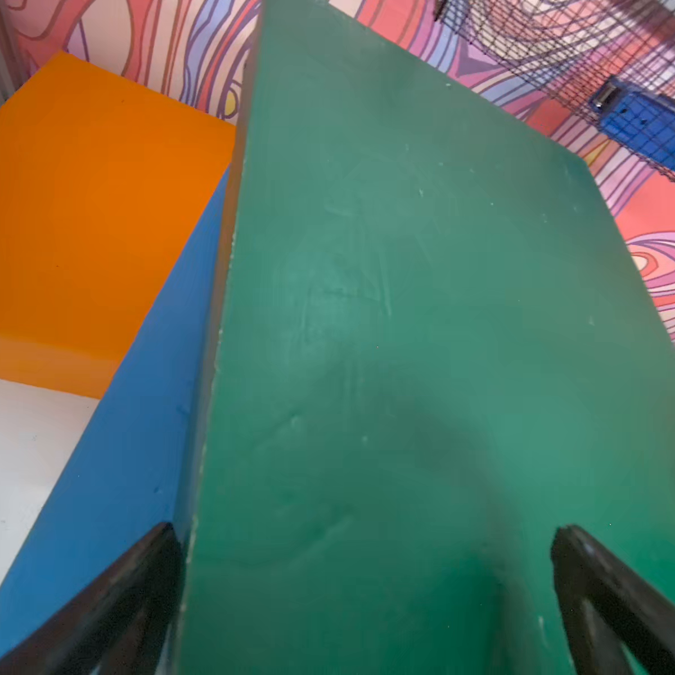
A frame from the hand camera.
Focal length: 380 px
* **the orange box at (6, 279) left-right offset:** left: 29 cm
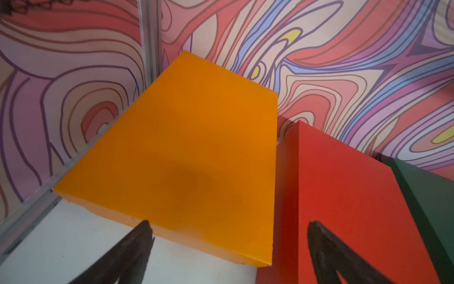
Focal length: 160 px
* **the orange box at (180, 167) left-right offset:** left: 6 cm
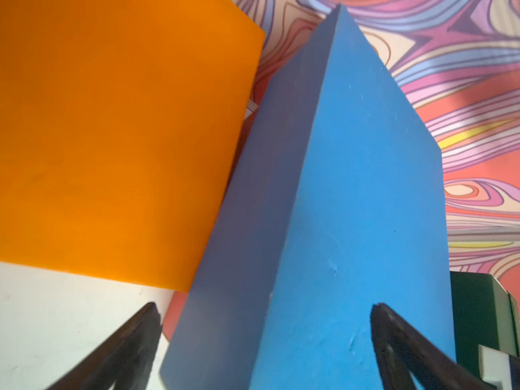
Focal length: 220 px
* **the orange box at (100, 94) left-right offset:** left: 14 cm
